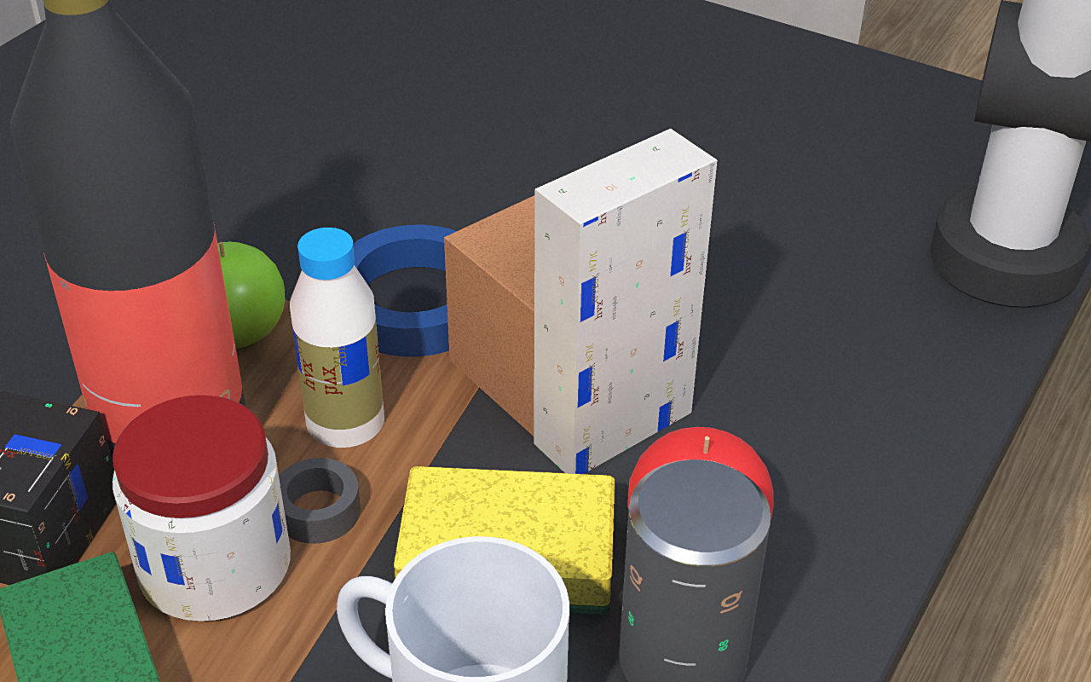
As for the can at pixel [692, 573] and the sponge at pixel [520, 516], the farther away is the sponge.
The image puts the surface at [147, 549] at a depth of 0.756 m.
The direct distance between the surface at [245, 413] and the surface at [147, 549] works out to 0.084 m.
